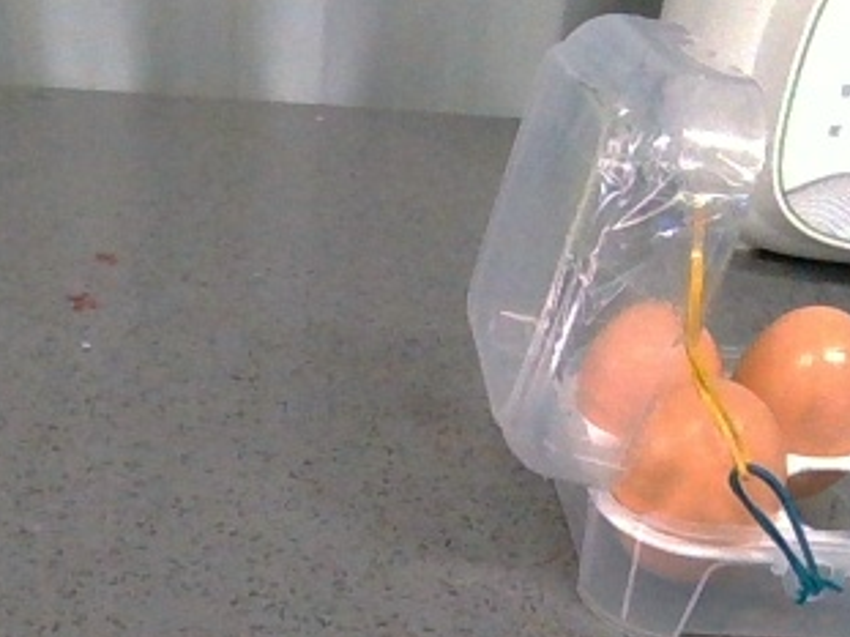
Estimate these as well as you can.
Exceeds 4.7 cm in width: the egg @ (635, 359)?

no

